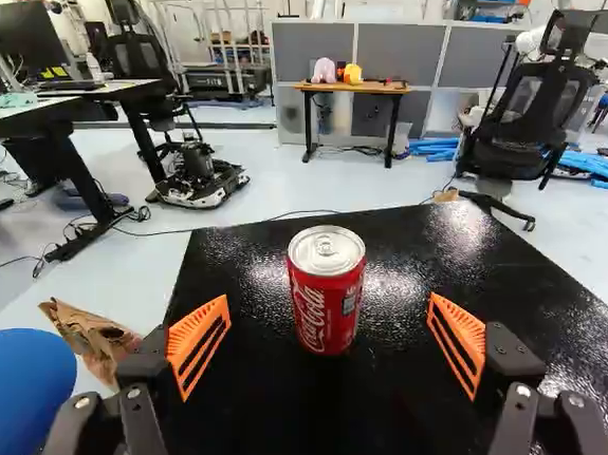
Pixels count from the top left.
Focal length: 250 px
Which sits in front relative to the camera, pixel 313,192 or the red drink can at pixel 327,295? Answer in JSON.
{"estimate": "red drink can at pixel 327,295"}
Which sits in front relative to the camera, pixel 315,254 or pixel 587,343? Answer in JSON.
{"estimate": "pixel 315,254"}
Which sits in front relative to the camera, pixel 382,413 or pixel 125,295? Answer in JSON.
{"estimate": "pixel 382,413"}
